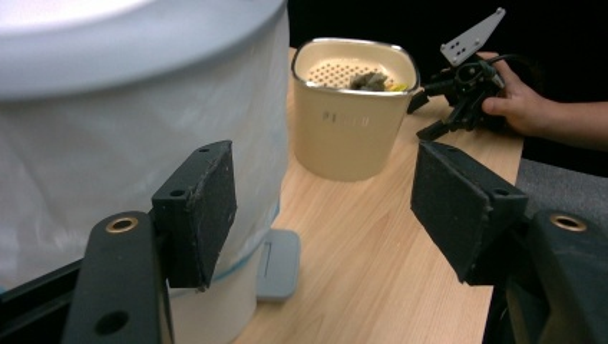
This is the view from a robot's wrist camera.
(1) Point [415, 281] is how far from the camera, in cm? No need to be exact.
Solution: 31
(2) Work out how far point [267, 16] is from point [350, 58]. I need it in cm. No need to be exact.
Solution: 33
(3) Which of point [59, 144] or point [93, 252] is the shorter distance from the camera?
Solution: point [93, 252]
